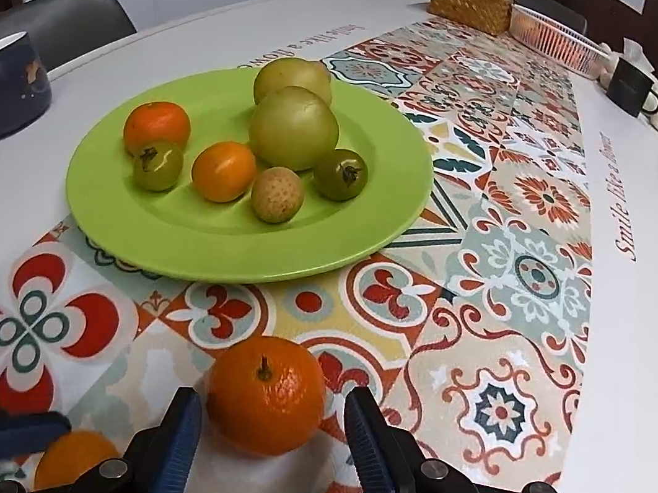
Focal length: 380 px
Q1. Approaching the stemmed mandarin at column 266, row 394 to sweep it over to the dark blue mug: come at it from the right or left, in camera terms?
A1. right

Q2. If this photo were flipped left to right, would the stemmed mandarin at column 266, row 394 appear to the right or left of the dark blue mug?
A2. left

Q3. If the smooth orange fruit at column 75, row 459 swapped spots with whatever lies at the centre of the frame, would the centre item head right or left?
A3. left

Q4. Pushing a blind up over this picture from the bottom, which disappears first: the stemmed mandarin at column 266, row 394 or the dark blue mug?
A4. the stemmed mandarin

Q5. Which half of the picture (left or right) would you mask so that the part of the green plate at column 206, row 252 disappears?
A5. left

